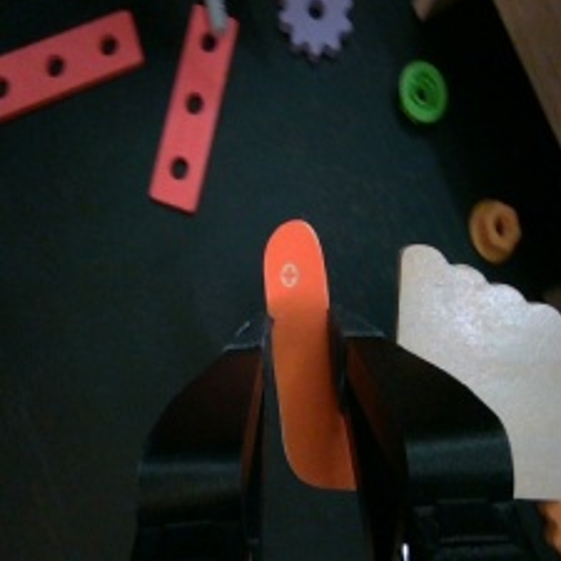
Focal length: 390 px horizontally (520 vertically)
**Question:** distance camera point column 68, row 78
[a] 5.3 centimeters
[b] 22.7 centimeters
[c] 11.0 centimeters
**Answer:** [b] 22.7 centimeters

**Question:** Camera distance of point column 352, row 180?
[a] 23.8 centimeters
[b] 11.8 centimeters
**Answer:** [a] 23.8 centimeters

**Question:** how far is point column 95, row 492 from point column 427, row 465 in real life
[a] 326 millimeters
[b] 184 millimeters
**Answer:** [b] 184 millimeters

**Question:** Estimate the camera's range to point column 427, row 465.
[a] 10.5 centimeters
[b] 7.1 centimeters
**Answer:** [b] 7.1 centimeters

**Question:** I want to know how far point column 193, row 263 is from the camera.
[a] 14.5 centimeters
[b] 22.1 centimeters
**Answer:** [b] 22.1 centimeters

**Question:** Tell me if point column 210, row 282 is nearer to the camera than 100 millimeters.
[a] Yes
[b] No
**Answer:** [b] No

